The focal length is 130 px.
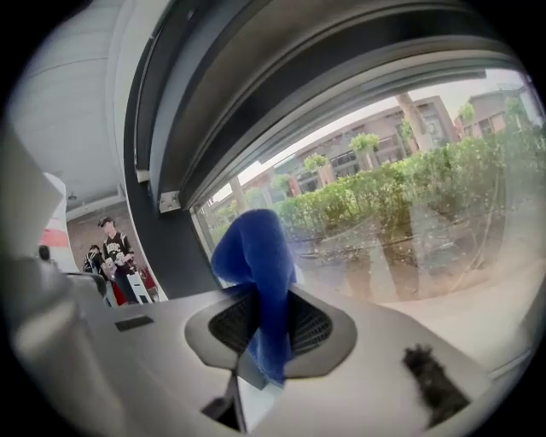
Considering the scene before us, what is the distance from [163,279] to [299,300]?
259mm

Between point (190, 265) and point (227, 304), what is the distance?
22.5 cm

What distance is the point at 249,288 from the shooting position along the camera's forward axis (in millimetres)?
87

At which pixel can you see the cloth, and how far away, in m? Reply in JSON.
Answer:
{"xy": [253, 257], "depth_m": 0.094}

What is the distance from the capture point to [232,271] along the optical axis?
0.106 meters

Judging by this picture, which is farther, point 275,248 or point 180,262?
point 180,262

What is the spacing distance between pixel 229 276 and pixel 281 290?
0.051 metres

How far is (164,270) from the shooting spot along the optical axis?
0.626ft

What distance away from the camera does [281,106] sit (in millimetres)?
65

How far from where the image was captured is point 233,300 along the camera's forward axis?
0.070 meters

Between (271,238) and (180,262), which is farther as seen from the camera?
(180,262)

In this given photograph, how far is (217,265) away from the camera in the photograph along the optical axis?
109mm

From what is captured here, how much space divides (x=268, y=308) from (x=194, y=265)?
22.6 cm

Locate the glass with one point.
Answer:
(409,222)

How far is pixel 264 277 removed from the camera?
0.087 meters

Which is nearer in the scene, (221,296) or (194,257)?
(221,296)

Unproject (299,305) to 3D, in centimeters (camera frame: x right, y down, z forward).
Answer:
(1.7, 5.9, 7.6)

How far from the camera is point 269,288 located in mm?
85

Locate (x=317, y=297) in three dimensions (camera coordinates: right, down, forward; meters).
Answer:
(0.028, 0.051, 0.072)
